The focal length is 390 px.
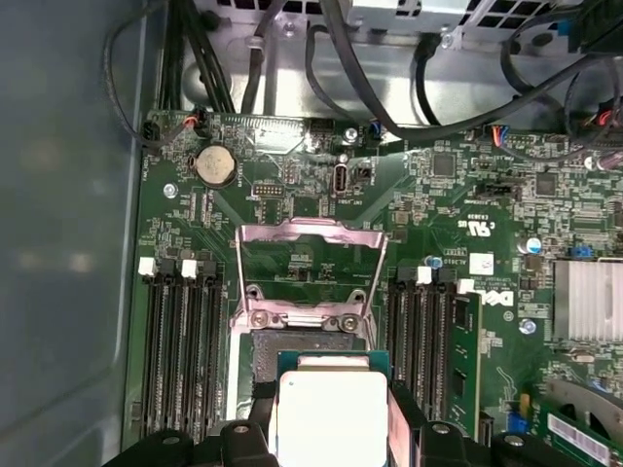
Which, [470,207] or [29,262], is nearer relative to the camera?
[29,262]

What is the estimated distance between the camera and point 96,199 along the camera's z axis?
164mm

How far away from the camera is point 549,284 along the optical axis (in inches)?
8.23

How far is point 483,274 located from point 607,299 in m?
0.064

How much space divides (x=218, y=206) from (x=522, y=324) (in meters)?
0.174

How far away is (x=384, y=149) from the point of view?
0.689ft

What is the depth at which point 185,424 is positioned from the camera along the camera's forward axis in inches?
7.71

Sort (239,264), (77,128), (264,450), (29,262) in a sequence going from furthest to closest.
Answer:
(239,264), (77,128), (29,262), (264,450)

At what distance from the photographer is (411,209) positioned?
0.208 metres

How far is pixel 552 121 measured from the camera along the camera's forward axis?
0.226 metres

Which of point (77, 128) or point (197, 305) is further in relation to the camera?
point (197, 305)

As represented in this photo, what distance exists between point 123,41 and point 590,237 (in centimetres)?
26.1

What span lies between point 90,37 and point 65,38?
0.059ft

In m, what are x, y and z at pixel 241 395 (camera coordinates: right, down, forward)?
(-0.035, 0.081, 0.198)

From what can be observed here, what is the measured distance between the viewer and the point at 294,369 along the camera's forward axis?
0.151 meters

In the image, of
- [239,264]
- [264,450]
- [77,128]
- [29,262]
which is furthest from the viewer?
[239,264]

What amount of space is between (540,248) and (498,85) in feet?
0.328

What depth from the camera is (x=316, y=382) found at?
144mm

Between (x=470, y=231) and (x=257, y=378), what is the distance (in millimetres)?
138

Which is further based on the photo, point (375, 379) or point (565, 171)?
point (565, 171)

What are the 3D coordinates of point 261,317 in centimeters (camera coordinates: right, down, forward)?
(-2.5, 4.1, 19.8)

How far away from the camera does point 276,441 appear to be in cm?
14.6

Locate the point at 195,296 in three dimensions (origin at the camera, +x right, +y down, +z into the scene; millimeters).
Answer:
(-59, 30, 199)
